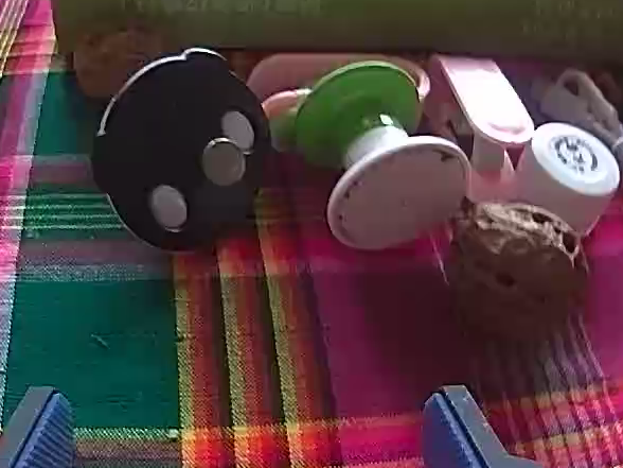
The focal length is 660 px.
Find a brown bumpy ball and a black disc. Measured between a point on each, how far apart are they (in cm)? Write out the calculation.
Brown bumpy ball: pixel (517, 269), depth ~ 12.5 cm
Black disc: pixel (180, 162), depth ~ 14.3 cm
Offset in the image plane ~ 7.3 cm
Depth offset = 14.3 - 12.5 = 1.8 cm
Straight-line distance = sqrt(offset in the image plane**2 + depth offset**2) = sqrt(7.3**2 + 1.8**2) = 7.5 cm
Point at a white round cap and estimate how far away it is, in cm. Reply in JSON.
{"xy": [570, 173], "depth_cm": 15.0}
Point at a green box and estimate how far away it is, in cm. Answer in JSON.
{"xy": [353, 3], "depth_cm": 18.9}
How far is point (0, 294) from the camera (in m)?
0.143
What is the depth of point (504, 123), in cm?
15.1
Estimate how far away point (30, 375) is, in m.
0.131
